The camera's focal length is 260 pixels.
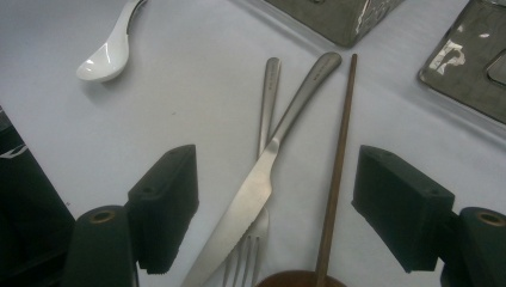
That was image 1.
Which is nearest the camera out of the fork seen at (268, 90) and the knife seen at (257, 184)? The knife
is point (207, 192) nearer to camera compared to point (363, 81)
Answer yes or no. Yes
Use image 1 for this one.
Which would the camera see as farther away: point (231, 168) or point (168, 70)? Point (168, 70)
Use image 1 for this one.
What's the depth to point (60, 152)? 21.8 cm
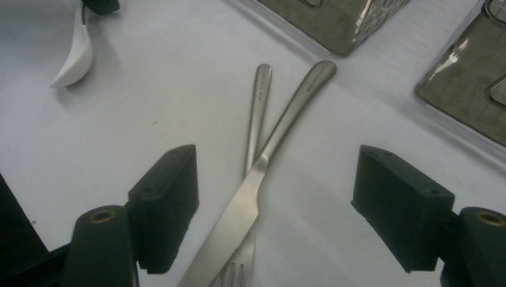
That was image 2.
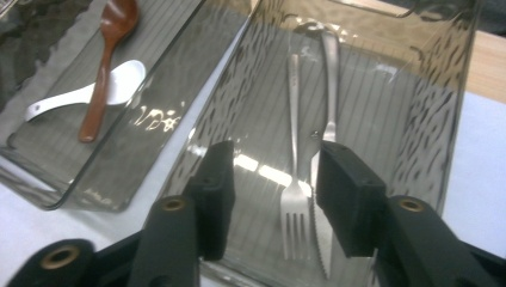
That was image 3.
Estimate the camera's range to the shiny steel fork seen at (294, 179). 22.9 cm
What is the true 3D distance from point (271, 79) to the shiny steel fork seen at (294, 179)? 10.4 cm
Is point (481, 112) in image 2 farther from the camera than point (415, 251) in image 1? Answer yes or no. Yes
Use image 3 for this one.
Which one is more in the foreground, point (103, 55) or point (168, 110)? Point (168, 110)
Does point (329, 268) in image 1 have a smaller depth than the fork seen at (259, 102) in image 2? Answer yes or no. Yes
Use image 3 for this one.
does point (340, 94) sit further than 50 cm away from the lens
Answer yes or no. No
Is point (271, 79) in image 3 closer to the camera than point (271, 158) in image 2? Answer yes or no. No
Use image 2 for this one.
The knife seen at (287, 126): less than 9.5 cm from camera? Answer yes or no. No
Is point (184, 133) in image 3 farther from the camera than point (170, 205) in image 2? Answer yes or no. Yes
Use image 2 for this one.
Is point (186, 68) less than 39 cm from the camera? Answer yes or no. Yes
